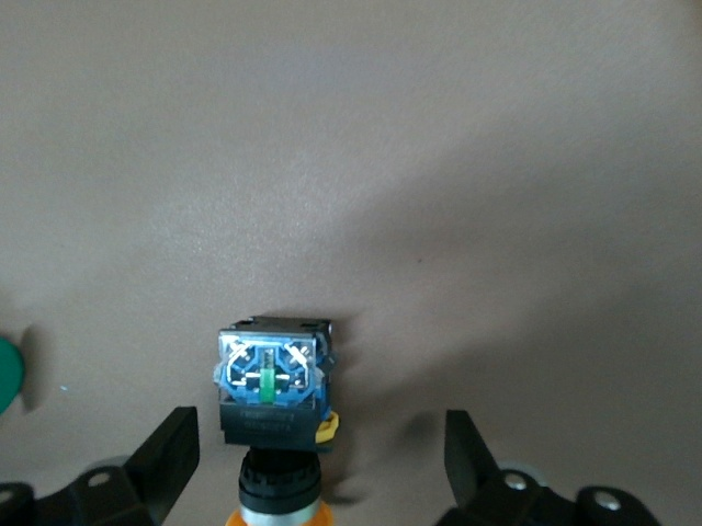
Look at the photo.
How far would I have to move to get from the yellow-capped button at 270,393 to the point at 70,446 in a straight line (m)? 0.109
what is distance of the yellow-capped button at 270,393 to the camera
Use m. 0.137
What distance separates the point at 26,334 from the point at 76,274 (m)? 0.036
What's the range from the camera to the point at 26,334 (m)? 0.177
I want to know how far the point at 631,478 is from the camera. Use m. 0.151
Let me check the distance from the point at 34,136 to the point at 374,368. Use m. 0.164
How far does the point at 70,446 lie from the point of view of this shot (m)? 0.180
